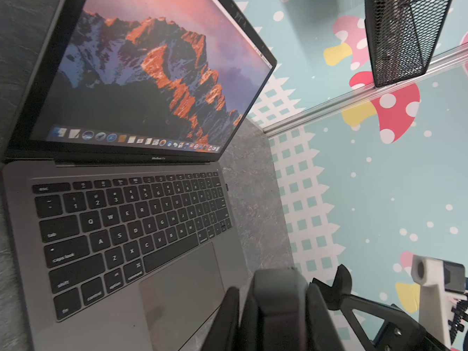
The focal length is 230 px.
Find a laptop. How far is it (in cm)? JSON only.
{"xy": [155, 67], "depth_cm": 22.7}
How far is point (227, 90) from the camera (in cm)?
34.5
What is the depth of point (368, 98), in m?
0.774
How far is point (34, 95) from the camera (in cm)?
16.4
